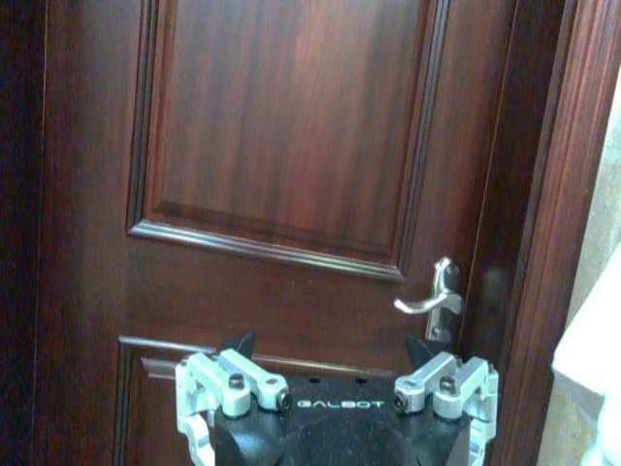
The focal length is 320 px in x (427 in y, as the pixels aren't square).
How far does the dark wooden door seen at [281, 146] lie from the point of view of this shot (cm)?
48.8 cm
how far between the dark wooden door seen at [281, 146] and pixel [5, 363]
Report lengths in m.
0.433 m
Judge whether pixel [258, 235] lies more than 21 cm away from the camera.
Yes
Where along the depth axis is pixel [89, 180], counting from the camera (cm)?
45.8 cm
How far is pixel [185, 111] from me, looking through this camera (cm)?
46.7 cm
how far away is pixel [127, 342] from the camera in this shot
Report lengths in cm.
48.9 cm
